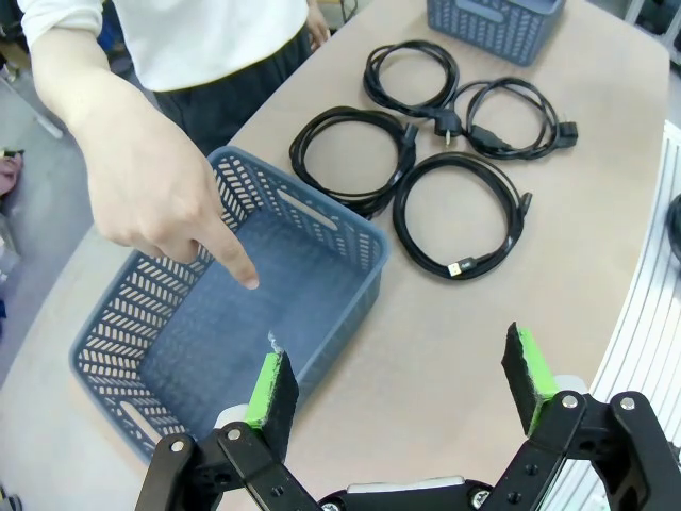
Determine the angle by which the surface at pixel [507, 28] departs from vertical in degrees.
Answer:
4
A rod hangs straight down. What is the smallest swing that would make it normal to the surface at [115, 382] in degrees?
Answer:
88
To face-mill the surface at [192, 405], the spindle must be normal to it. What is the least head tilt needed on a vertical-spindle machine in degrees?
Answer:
1
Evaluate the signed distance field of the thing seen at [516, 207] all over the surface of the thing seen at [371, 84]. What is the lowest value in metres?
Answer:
0.053
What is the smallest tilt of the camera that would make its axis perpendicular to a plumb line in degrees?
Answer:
68
